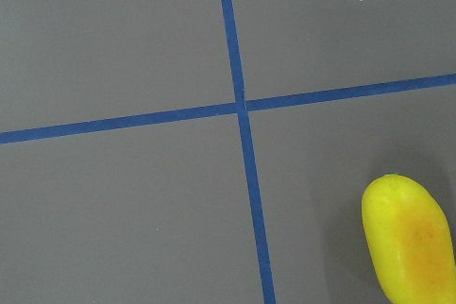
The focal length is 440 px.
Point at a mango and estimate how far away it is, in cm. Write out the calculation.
Position in the image: (410, 246)
Endpoints: (371, 259), (451, 239)
Apparent span = √((451 - 371)² + (259 - 239)²) = 82 px
Physical span ≈ 6.1 cm
Depth = focal length × physical span / apparent span = 440 × 6.1 / 82 = 32.7 cm
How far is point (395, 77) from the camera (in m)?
0.395
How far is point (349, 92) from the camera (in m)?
0.394
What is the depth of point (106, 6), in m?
0.402
